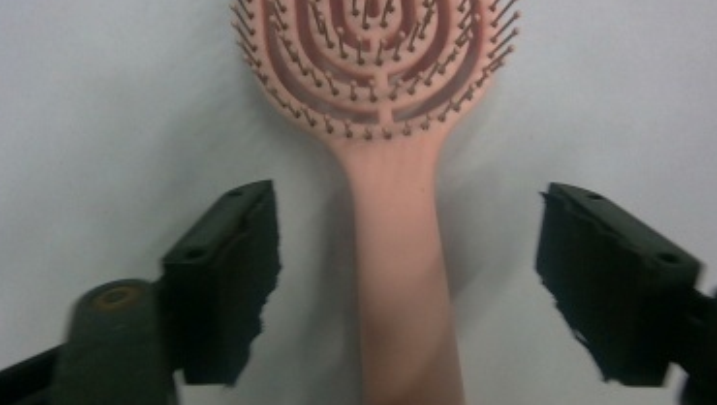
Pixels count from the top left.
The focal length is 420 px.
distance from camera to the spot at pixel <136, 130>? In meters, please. About 0.126 meters.
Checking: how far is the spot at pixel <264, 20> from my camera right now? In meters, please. It's 0.112 meters away.
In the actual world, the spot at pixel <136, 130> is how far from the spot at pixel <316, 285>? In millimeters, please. Close to 71 millimeters.
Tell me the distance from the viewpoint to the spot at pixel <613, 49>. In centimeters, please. Somewhere near 12.4 centimeters.
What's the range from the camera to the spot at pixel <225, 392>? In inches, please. It's roughly 5.1 inches from the lens.
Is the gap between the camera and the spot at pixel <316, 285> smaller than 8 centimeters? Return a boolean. false
